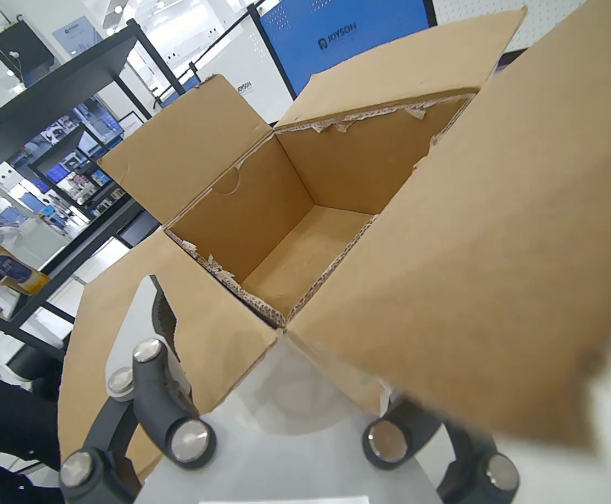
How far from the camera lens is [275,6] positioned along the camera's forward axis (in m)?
2.134

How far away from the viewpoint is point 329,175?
0.393 metres

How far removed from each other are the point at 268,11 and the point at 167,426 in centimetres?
301.4

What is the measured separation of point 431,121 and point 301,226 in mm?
275

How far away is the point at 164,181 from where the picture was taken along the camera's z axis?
0.339m

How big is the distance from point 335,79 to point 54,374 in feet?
4.938

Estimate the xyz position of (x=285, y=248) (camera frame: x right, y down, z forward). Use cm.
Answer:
(-3.9, 0.2, 45.2)

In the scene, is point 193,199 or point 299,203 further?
point 299,203

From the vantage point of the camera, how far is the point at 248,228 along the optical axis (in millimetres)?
421

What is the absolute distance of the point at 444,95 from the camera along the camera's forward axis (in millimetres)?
217

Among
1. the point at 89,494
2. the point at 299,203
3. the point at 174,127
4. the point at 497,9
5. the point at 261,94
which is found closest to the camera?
the point at 89,494

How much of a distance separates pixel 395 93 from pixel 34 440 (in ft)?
3.186

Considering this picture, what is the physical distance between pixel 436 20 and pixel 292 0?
1.153 metres

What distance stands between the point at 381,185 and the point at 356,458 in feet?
1.040

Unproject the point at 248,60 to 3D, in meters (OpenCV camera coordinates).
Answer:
(-0.595, -1.934, 2.624)

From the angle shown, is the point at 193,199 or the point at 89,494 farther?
the point at 193,199

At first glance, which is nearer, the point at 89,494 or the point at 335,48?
the point at 89,494

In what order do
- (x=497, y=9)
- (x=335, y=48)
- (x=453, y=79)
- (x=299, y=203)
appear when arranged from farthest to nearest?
(x=335, y=48)
(x=497, y=9)
(x=299, y=203)
(x=453, y=79)

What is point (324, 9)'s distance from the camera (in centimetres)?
197.8

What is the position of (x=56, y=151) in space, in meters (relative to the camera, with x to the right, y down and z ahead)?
(-1.253, -0.499, 1.245)

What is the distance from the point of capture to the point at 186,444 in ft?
0.200

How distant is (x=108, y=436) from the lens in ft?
0.237

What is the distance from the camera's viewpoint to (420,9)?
66.28 inches
